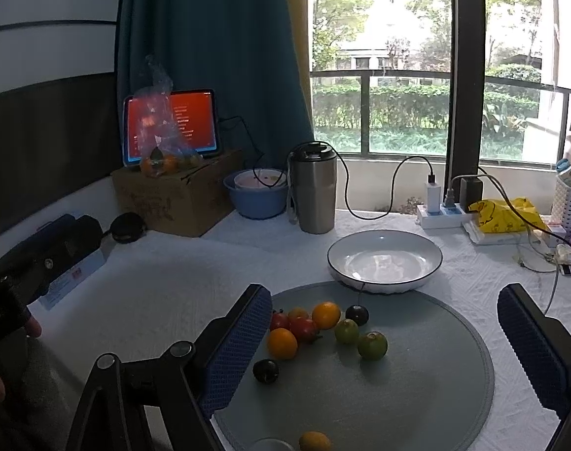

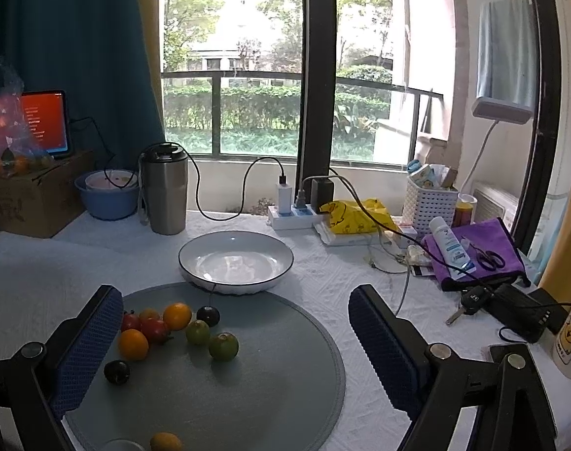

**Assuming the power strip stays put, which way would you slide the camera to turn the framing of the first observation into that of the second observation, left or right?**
Right

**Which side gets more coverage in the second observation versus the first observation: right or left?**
Right

